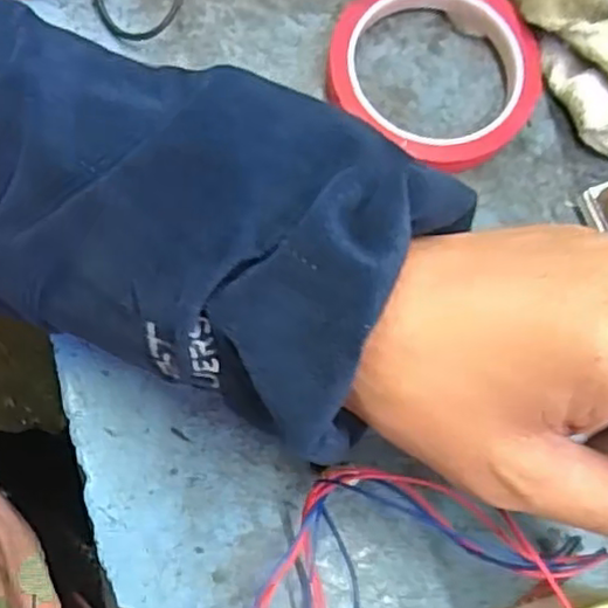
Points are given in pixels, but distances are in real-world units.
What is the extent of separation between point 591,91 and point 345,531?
23.2 centimetres

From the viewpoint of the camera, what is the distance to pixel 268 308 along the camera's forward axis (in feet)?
0.741

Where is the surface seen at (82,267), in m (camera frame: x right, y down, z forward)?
(-0.075, -0.012, 0.250)

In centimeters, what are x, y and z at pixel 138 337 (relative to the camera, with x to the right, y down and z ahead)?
(-5.7, 1.2, 25.4)

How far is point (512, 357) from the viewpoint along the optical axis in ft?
0.706

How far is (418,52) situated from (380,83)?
0.027 meters

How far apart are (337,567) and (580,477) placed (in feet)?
0.385

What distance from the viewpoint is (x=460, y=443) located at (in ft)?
0.747

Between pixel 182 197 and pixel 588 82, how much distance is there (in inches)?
9.30

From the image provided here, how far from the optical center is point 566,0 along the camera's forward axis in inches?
15.44

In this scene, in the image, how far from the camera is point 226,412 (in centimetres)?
32.1

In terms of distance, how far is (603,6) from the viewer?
1.292ft

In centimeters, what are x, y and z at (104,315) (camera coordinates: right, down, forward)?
(-6.8, 0.4, 25.3)

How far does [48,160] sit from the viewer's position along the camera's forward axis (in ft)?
0.829

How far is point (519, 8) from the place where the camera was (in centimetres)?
39.7

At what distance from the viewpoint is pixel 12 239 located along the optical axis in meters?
0.256

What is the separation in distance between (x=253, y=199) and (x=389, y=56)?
0.657ft
